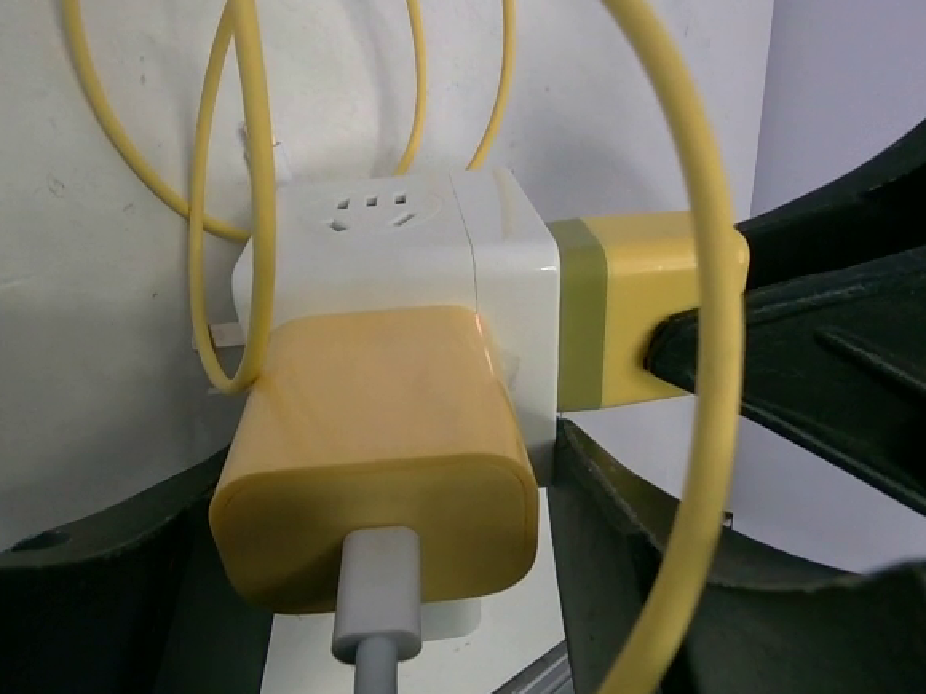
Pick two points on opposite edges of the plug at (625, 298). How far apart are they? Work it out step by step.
True size ≈ 4.2 cm
Edge pixels: (622, 215), (630, 402)
Size in the image = √((630 − 622)² + (402 − 215)²) = 187 px
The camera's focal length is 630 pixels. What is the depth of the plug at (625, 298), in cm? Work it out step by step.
Depth = focal length × true size / size in the image = 630 × 4.2 / 187 = 14.1 cm
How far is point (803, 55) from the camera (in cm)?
71.8
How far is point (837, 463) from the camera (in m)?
0.144
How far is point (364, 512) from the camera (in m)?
0.083
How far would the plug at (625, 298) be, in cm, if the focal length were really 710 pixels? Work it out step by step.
Depth = focal length × true size / size in the image = 710 × 4.2 / 187 = 15.9 cm
